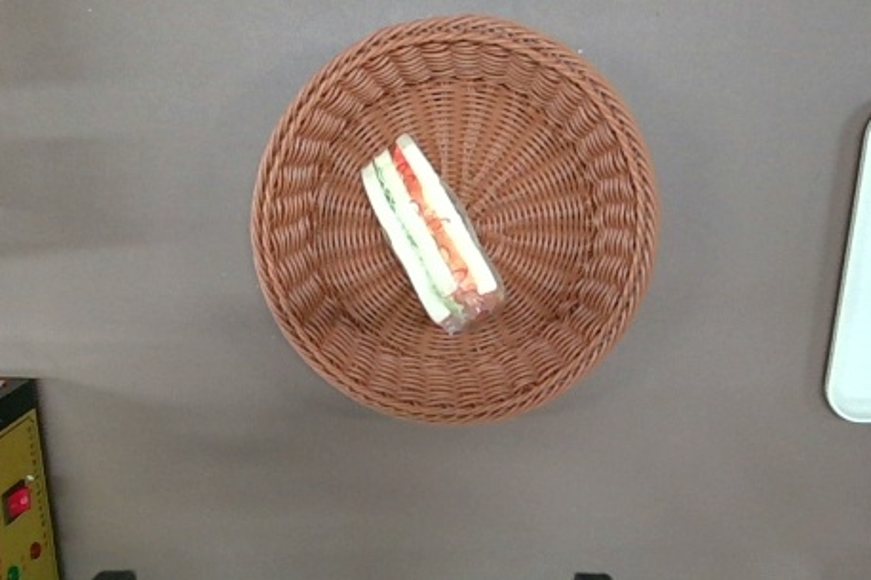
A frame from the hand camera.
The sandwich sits 493 mm from the camera.
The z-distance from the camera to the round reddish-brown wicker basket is 579 mm.
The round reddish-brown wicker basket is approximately 291 mm in width.
